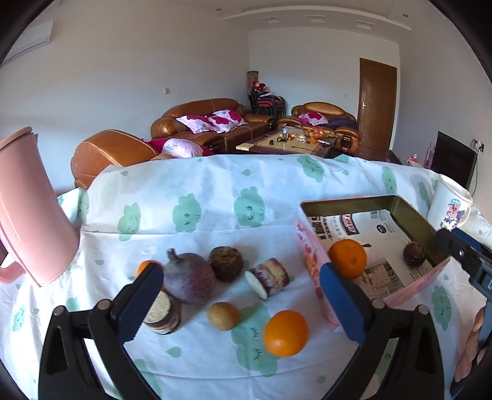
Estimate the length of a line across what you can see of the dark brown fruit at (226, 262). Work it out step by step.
True size: about 3.9 cm
Endpoints: (218, 246), (235, 278)
Apparent size = sqrt((235 - 218)^2 + (278 - 246)^2) = 36 px
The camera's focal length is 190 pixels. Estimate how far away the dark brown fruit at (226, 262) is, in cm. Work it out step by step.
Depth = focal length * true size / apparent size = 190 * 3.9 / 36 = 20.6 cm
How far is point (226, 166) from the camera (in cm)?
29.1
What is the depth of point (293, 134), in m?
1.94
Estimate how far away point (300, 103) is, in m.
3.64
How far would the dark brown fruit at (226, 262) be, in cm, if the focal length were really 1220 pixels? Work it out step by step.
Depth = focal length * true size / apparent size = 1220 * 3.9 / 36 = 132.2 cm
